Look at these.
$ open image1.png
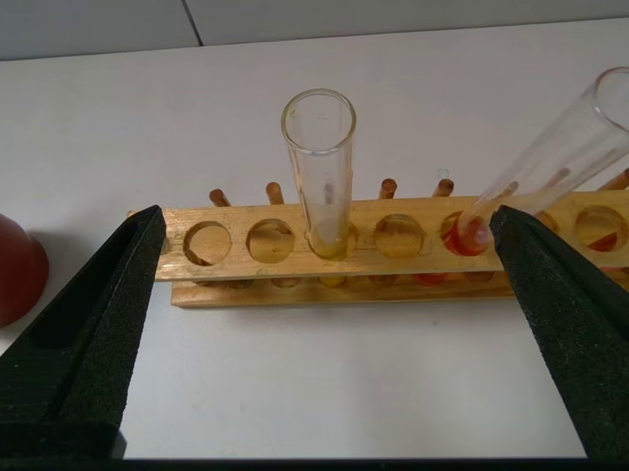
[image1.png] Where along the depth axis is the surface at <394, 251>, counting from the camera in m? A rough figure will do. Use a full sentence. The distance between the lens and the surface at <394, 251> is 0.20 m.
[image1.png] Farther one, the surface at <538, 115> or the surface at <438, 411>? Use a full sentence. As for the surface at <538, 115> and the surface at <438, 411>, the farther away is the surface at <538, 115>.
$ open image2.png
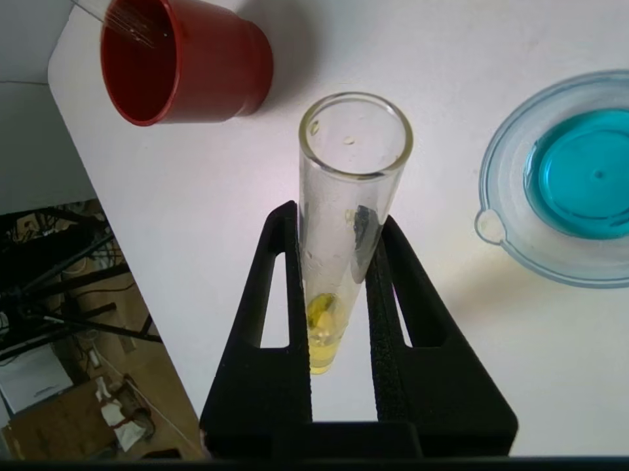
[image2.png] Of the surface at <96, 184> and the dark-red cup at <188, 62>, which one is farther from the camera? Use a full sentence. Of the pair the dark-red cup at <188, 62> and the surface at <96, 184>, the one farther out is the surface at <96, 184>.
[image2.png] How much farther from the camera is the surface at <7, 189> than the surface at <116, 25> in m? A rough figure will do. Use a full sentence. Depth-wise, the surface at <7, 189> exceeds the surface at <116, 25> by 0.46 m.
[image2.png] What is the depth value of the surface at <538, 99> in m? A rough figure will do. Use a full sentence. The camera's distance to the surface at <538, 99> comes out to 0.19 m.
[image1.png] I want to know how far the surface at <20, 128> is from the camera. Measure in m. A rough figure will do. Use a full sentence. The camera's distance to the surface at <20, 128> comes out to 0.34 m.
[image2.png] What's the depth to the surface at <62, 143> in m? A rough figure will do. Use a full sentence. Judging by eye, the surface at <62, 143> is 0.68 m from the camera.
